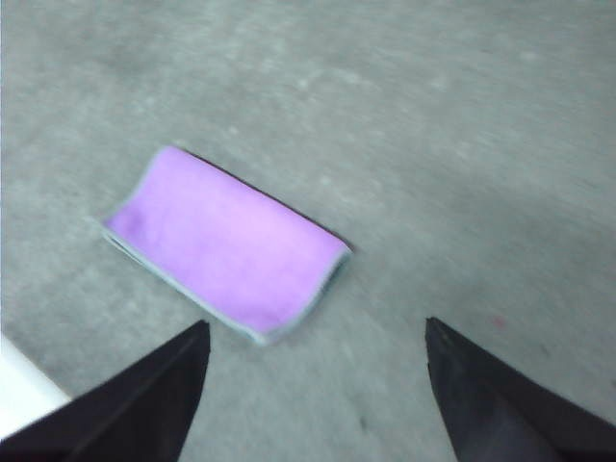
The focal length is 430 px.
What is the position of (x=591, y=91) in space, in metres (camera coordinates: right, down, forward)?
(0.253, -0.127, 0.402)

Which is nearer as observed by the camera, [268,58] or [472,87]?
[472,87]

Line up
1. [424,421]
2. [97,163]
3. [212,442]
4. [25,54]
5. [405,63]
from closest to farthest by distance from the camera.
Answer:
1. [424,421]
2. [212,442]
3. [405,63]
4. [97,163]
5. [25,54]

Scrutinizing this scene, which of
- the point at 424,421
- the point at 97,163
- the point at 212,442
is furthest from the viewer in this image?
the point at 97,163

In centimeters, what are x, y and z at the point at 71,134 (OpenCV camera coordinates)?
(-29.2, -11.4, 52.3)

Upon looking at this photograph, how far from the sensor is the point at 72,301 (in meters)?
0.435

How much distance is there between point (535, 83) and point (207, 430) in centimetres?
43.1

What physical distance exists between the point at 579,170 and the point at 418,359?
21.4cm

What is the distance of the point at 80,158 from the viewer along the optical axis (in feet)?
1.658

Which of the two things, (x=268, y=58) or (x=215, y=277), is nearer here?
(x=215, y=277)

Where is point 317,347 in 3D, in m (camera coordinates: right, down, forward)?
(0.001, 0.100, 0.369)

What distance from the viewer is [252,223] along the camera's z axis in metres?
0.412

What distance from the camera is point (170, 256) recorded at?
424 millimetres

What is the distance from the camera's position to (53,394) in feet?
1.316

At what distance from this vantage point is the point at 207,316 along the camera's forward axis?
40.2 cm

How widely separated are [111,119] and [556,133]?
1.567ft

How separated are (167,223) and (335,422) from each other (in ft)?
0.805

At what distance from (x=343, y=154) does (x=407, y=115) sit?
7.5 centimetres

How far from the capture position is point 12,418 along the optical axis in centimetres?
40.0

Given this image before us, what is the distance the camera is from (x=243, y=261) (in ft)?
1.336

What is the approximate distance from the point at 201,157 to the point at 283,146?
0.300 ft

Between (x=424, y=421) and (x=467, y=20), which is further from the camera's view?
(x=467, y=20)

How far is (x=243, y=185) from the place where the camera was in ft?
1.412
